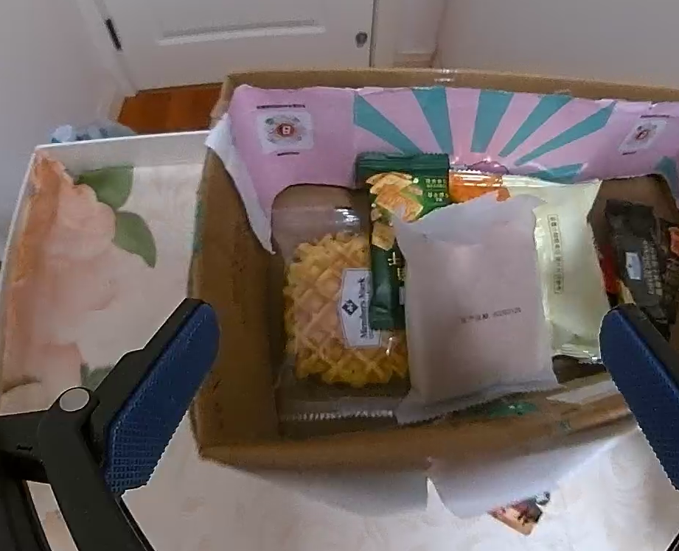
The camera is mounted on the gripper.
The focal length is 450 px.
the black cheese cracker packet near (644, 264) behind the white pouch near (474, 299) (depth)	41mm
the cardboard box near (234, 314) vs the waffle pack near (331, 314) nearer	the cardboard box
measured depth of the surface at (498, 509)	220mm
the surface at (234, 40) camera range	1112mm
